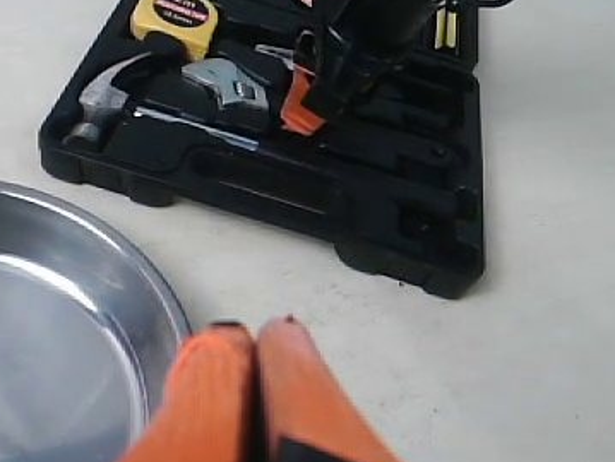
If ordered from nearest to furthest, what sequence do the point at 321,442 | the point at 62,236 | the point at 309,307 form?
the point at 321,442, the point at 62,236, the point at 309,307

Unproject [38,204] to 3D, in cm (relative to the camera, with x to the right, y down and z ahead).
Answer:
(-13.9, -1.3, 43.0)

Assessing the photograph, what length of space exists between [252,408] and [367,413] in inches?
14.16

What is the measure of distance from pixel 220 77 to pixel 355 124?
9.6 cm

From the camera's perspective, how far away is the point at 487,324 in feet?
1.68

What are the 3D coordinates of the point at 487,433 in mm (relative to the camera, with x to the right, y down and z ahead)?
(92, 104, 459)

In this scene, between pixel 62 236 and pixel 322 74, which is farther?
pixel 322 74

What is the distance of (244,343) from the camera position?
10.8 centimetres

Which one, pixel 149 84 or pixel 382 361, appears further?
pixel 149 84

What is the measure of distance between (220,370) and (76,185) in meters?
0.41

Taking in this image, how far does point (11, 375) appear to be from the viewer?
40.3cm

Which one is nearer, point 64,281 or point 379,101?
point 64,281

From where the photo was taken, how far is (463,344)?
19.52 inches

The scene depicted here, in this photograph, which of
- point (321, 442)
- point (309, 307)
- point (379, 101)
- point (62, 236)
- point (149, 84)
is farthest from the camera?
point (379, 101)

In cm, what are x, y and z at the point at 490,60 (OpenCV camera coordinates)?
(15.3, -14.3, 71.5)

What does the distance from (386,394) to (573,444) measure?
10.2 cm

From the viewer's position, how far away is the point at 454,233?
1.706 ft

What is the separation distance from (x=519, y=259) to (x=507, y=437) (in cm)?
13.5

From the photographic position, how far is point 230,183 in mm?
501

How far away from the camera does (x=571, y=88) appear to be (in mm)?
720

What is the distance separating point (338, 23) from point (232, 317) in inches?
7.05

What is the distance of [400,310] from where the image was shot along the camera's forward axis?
0.50 metres

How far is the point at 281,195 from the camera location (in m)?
0.51
